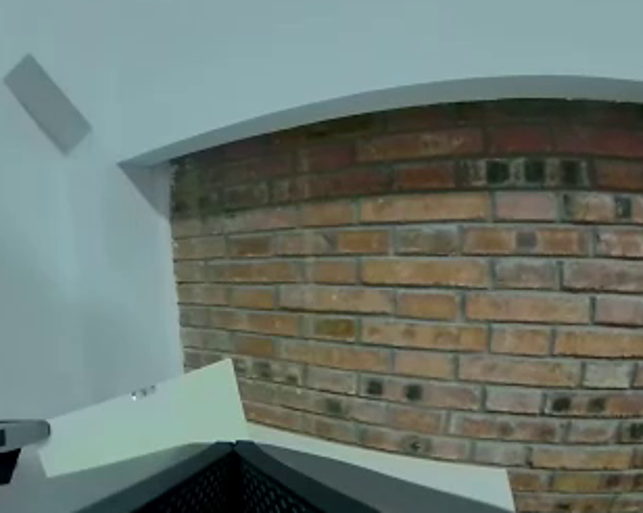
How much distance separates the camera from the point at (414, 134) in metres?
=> 0.594 m.
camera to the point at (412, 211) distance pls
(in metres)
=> The camera is 0.604 m from the point at (412, 211).
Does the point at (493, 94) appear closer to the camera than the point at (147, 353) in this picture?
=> yes
